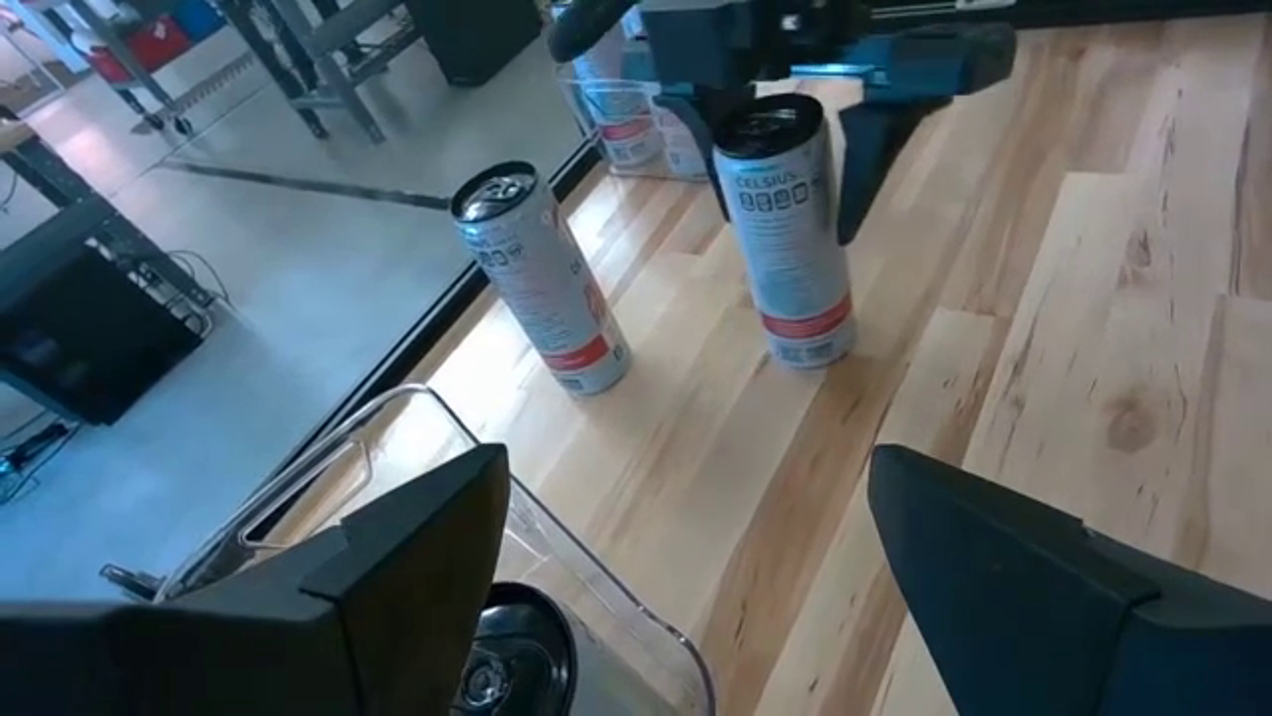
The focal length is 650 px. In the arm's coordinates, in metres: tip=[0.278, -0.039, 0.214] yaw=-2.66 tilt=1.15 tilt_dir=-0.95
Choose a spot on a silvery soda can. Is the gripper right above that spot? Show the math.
Silvery soda can: at (545, 669)
Where the gripper would land: below the picture
Gap right in the picture ≈ -0.061 m
Gap up in the picture ≈ -0.002 m
Picture right, in the arm's axes = (cos(yaw), sin(yaw)) = (cos(-2.66), sin(-2.66)) = (-0.886, -0.463)
Picture up, in the arm's axes = (-sin(yaw), cos(yaw)) = (0.463, -0.886)
Move = gap right * picture right + gap up * picture up = -0.061 * (-0.886, -0.463) + (-0.002) * (0.463, -0.886) = (0.053, 0.030) m
New position = tip + move = (0.278, -0.039) + (0.053, 0.030) = (0.331, -0.009) m
Length of the move = sqrt(0.053^2 + 0.030^2) = 0.061 m
Lined up (within 0.02 m)? 0.061 >= 0.02, so no
